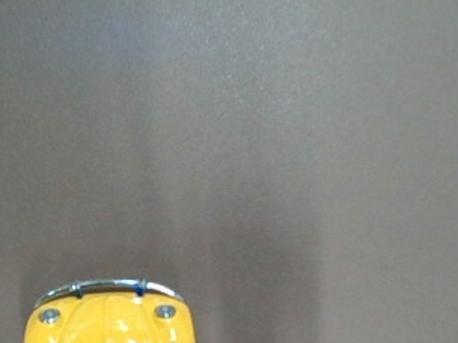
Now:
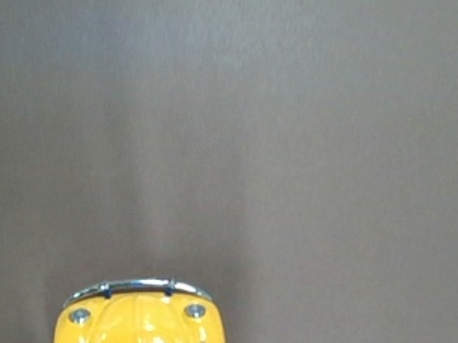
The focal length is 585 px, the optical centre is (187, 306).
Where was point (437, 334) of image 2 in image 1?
out of view
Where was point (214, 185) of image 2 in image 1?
[213, 315]
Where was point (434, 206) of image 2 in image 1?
[429, 336]
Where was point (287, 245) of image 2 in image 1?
out of view
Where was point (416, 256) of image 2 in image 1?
out of view
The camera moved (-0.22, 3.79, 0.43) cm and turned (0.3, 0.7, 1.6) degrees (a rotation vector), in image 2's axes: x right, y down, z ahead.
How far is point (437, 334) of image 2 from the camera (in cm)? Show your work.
Same point in image 1: out of view, so can't triangulate
Depth by eye ≈ 18.0 cm
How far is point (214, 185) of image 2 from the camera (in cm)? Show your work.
Same point in image 1: (213, 315)
Lens distortion: small
Corrected for the turn = (213, 315) rotated by (-0.3, -0.7, -1.6) degrees = (206, 317)
Disparity in y = 317 - 185 = 132 px
Pixels from centre = 317 - 306 = 11 px
Depth = (focal length * move down - pixels from centre * move ahead) / disparity = (585 * 3.79 - 11 * 0.43) / 132 = (2217.15 - 4.73) / 132 = 2212.42 / 132 = 16.8 cm
